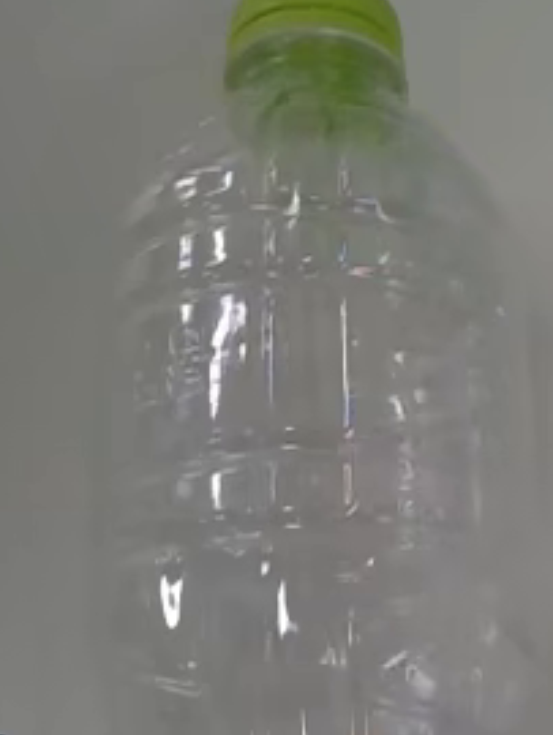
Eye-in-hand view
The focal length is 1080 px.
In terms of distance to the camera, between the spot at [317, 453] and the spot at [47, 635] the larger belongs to the spot at [47, 635].
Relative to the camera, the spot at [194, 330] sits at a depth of 14.5 cm.
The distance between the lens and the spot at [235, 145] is 15.5 cm.
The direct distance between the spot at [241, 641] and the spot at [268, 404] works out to 3.0 cm.
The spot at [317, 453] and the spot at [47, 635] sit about 7.1 cm from each other.
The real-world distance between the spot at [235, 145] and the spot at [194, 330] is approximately 2.8 cm.
